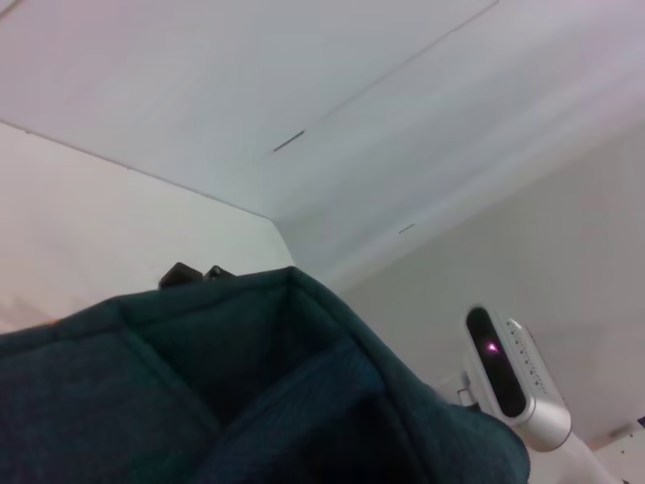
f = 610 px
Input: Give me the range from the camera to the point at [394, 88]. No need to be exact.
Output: approx. 29in
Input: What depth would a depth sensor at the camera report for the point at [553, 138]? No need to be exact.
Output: approx. 52in
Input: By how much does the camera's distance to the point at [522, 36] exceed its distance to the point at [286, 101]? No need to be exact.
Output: approx. 5in
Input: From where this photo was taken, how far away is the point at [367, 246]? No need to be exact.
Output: approx. 57in
